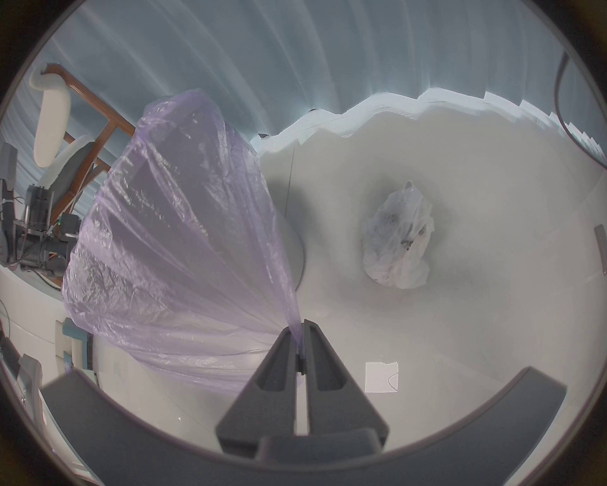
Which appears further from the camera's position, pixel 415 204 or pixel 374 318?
pixel 374 318

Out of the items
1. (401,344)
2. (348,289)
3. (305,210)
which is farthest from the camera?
(305,210)

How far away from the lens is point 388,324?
0.568 ft

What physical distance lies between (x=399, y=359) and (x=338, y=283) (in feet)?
0.414

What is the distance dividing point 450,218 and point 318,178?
25.4 cm

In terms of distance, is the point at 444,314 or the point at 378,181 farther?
the point at 378,181

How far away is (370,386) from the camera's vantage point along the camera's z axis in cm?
14.7

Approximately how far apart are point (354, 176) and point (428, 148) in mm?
172

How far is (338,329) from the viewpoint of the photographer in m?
0.196

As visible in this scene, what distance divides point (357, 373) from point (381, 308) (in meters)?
0.086

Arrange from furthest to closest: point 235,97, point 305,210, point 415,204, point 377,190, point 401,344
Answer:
point 235,97 > point 305,210 > point 377,190 > point 401,344 > point 415,204

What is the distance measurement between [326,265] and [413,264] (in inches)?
4.76

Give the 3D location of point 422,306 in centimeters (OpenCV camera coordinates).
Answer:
(14.6, 7.7, 16.4)

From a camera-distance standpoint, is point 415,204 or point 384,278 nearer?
point 415,204

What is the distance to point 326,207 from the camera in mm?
289

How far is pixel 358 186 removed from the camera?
28.0 cm

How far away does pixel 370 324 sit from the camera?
7.18 inches

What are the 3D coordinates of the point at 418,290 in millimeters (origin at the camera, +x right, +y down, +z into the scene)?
(145, 59, 174)

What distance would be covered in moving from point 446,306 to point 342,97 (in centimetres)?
47.8

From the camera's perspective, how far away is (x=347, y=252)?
23.7 centimetres

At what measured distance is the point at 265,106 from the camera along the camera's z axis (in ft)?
1.148

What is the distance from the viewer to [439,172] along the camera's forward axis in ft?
0.732

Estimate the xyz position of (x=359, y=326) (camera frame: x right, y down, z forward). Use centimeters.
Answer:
(7.2, 10.4, 18.7)
